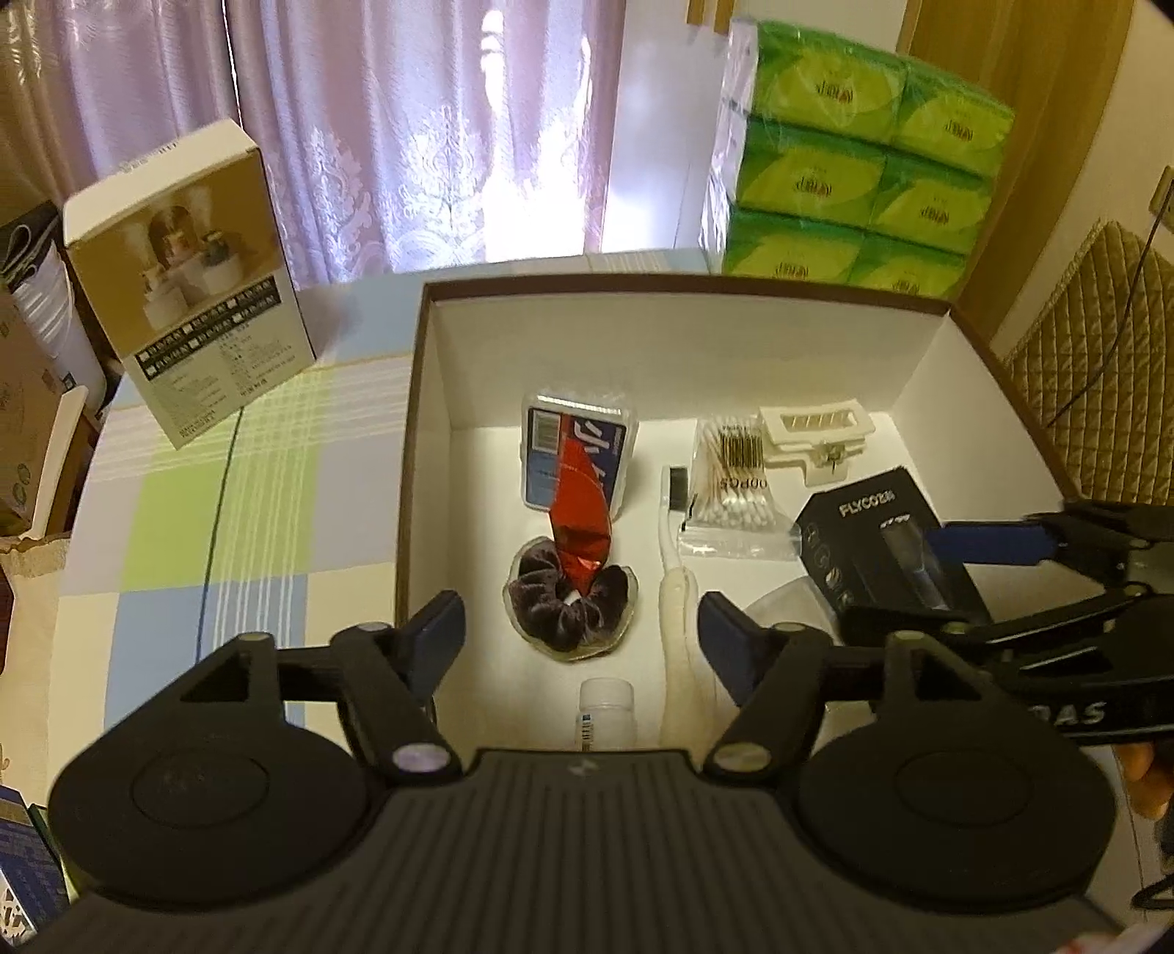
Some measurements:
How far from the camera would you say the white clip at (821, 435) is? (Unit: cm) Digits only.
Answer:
33.8
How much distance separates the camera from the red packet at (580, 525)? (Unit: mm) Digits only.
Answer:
243
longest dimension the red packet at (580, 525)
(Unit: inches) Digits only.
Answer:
3.0
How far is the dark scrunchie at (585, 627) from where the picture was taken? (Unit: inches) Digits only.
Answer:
9.8
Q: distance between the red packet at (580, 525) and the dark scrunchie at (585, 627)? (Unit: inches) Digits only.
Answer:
2.0
